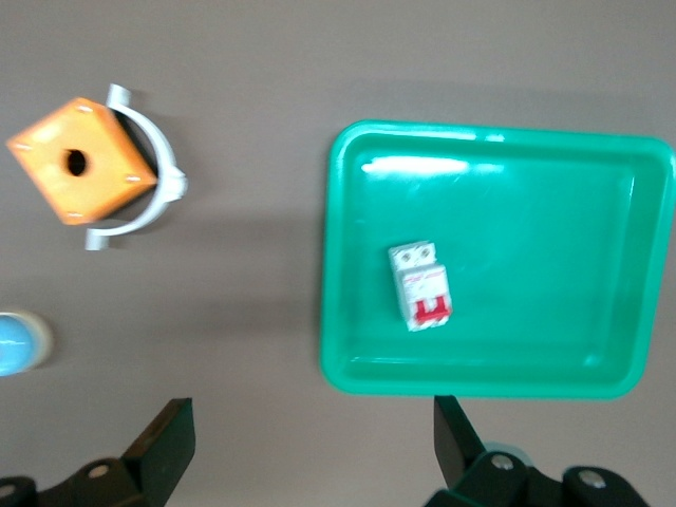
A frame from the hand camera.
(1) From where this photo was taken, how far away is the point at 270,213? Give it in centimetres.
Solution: Around 40.1cm.
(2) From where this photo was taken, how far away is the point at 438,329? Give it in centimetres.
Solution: Around 42.7cm.
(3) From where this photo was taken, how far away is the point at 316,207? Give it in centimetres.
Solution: Around 40.2cm.
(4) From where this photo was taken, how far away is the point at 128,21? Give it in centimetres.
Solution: Around 36.6cm.
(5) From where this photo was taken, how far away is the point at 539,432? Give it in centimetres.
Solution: Around 45.3cm.
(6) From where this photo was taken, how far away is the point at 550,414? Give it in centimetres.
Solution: Around 45.0cm.
